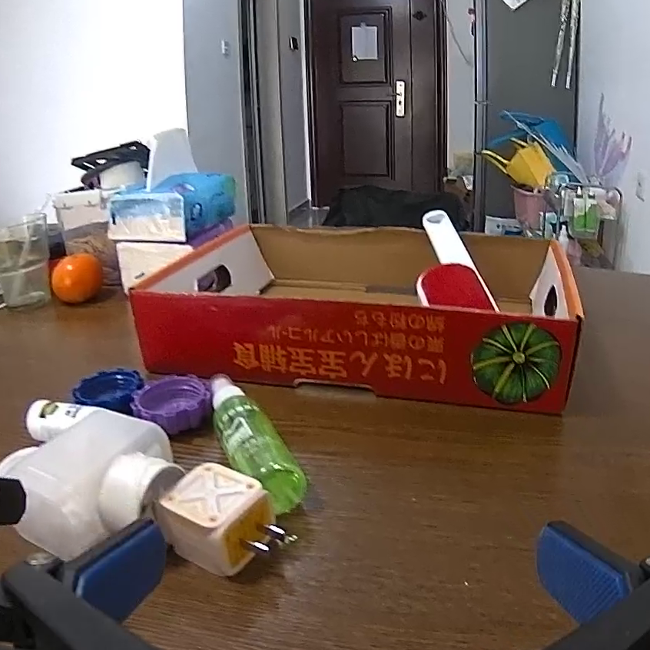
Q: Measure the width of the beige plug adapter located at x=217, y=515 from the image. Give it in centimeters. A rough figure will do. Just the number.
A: 5
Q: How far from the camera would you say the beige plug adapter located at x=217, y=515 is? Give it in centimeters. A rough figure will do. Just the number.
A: 25
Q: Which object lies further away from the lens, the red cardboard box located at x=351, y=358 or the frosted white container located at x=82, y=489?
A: red cardboard box
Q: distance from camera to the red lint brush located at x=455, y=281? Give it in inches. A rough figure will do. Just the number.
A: 18
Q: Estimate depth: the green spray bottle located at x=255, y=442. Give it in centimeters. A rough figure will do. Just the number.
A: 30
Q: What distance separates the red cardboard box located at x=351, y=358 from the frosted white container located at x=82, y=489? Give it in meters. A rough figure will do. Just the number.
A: 0.20
